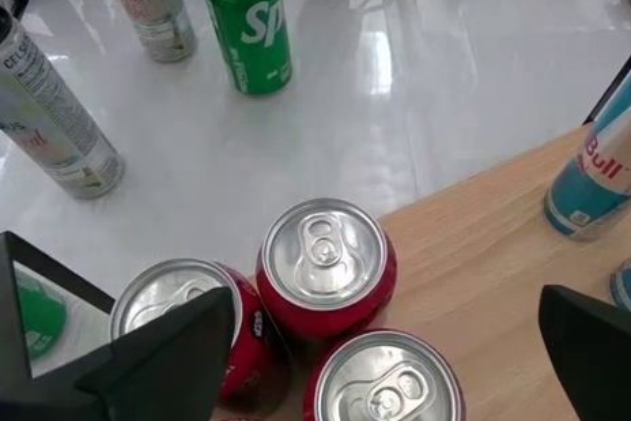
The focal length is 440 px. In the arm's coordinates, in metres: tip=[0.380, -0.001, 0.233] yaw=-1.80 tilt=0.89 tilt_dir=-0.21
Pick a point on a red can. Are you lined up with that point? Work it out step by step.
Red can: pixel (328, 255)
Going straight down, the gripper lands at: (379, 382)
Error right in the image ≈ -0.020 m
Error up in the image ≈ 0.052 m
Image right, in the arm's axes = (cos(yaw), sin(yaw)) = (cos(-1.80), sin(-1.80)) = (-0.227, -0.974)
Image up, in the arm's axes = (-sin(yaw), cos(yaw)) = (0.974, -0.227)
Move = error right × image right + error up × image up = -0.020 × (-0.227, -0.974) + 0.052 × (0.974, -0.227) = (0.055, 0.008) m
New position = tip + move = (0.380, -0.001) + (0.055, 0.008) = (0.435, 0.007) m
Distance to move = √(0.055² + 0.008²) = 0.056 m
Lined up (within 0.02 m)? 0.056 ≥ 0.02, so no
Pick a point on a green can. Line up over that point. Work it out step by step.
Green can: pixel (249, 25)
Going straight down, the gripper lands at: (379, 382)
Error right in the image ≈ -0.098 m
Error up in the image ≈ 0.304 m
Image right, in the arm's axes = (cos(yaw), sin(yaw)) = (cos(-1.80), sin(-1.80)) = (-0.227, -0.974)
Image up, in the arm's axes = (-sin(yaw), cos(yaw)) = (0.974, -0.227)
Move = error right × image right + error up × image up = -0.098 × (-0.227, -0.974) + 0.304 × (0.974, -0.227) = (0.318, 0.026) m
New position = tip + move = (0.380, -0.001) + (0.318, 0.026) = (0.698, 0.025) m
Distance to move = √(0.318² + 0.026²) = 0.319 m
Lined up before moving (within 0.02 m)? 0.319 ≥ 0.02, so no
